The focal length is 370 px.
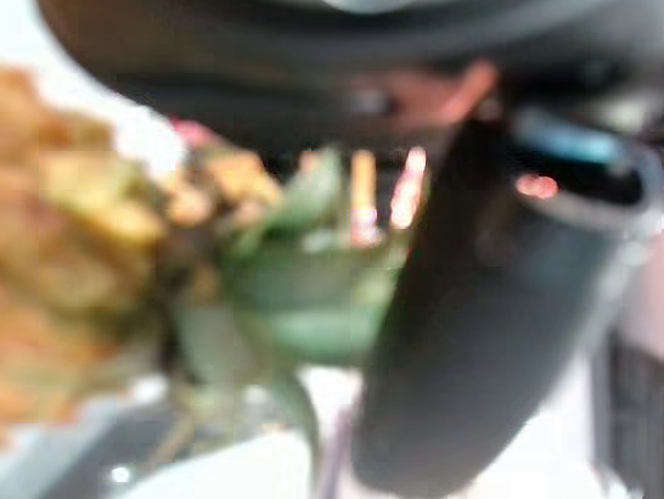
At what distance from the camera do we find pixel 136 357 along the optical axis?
0.388 feet

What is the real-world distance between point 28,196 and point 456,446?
4.55 inches

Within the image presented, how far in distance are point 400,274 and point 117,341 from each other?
9.3 centimetres

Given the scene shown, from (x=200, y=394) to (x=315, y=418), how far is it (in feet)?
0.137

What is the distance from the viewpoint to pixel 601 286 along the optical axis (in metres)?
0.041

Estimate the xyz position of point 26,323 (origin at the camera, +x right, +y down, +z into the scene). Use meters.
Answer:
(-0.077, 0.019, 0.101)

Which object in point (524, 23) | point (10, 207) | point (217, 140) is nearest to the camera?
point (524, 23)

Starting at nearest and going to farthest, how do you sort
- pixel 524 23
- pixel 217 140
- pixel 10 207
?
pixel 524 23 → pixel 217 140 → pixel 10 207

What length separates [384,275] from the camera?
5.06 inches

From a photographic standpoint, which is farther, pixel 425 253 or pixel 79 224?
pixel 79 224

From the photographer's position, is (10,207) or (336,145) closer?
(336,145)

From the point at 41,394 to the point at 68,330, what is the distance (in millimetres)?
19

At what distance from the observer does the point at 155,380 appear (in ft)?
0.423

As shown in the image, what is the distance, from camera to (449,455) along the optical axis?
0.060 m

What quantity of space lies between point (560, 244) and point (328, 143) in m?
0.042

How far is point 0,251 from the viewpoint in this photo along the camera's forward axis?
0.098 m

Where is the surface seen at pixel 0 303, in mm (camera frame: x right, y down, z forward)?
(-82, 14, 98)

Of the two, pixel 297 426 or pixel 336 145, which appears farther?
pixel 297 426

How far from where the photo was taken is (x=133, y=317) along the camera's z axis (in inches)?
4.62

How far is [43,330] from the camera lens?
0.102m

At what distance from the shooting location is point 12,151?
4.02 inches

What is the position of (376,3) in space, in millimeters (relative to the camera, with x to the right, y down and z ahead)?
(5, -29, 44)

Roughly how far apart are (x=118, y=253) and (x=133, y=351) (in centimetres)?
3.0
